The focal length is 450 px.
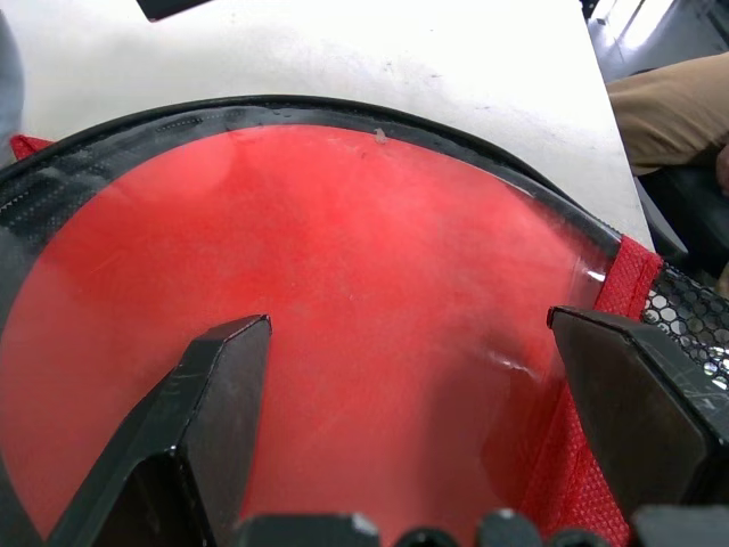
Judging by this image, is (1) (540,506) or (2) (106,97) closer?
(1) (540,506)

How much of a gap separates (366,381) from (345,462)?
19 millimetres

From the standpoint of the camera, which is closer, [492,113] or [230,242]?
[230,242]

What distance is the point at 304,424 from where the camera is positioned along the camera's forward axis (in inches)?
3.95

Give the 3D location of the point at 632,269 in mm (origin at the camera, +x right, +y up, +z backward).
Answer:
(77, 2, -129)

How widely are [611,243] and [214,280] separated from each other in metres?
0.115

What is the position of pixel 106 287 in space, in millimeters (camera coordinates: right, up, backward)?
(-64, -3, -110)

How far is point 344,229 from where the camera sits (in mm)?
130

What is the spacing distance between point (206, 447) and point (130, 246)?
0.071 metres

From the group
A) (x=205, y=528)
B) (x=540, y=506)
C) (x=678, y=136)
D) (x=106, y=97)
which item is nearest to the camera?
(x=205, y=528)

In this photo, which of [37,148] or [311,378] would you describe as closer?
[311,378]

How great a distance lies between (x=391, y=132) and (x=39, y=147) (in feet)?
0.380

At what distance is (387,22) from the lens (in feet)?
0.759

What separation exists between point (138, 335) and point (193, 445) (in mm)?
53

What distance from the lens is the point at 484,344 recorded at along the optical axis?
0.116m

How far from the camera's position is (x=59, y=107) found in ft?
0.539

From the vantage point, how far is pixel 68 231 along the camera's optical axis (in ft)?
0.380

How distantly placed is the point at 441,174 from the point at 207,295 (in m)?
0.082

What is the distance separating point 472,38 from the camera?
23.8cm

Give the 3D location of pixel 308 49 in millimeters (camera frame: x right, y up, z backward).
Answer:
(-27, 107, -211)

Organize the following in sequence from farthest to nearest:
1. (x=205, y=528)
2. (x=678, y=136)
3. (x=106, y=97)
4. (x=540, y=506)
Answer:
(x=678, y=136) > (x=106, y=97) > (x=540, y=506) > (x=205, y=528)

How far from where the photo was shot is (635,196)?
0.189 meters

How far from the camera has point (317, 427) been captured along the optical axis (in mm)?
100
